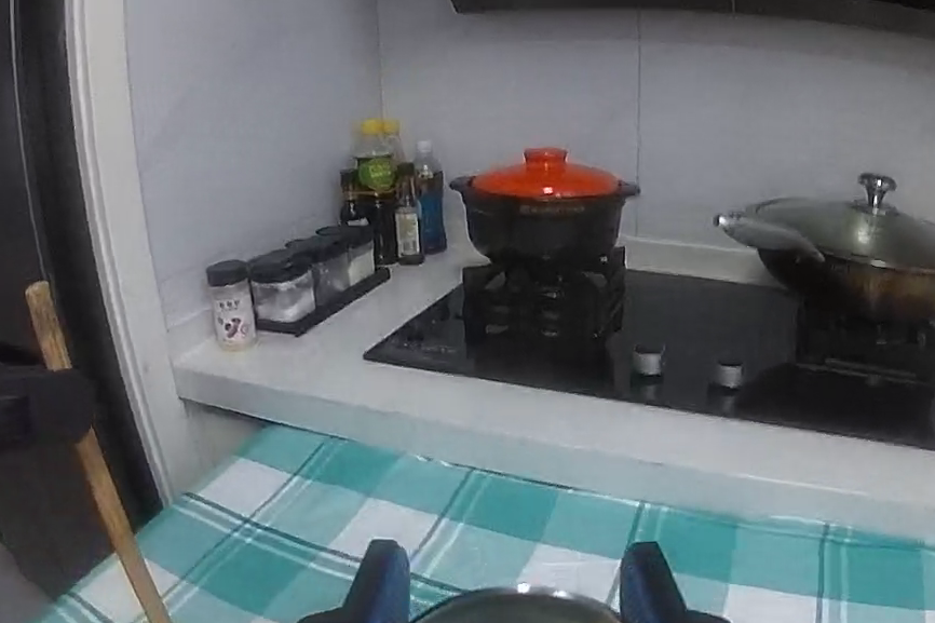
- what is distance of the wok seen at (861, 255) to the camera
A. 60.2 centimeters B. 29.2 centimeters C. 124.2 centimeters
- A
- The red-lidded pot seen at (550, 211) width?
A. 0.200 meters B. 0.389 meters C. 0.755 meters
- A
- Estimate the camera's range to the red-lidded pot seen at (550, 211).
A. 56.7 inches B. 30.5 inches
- B
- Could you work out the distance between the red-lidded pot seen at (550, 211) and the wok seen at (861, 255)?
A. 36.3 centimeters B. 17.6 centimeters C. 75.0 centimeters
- A
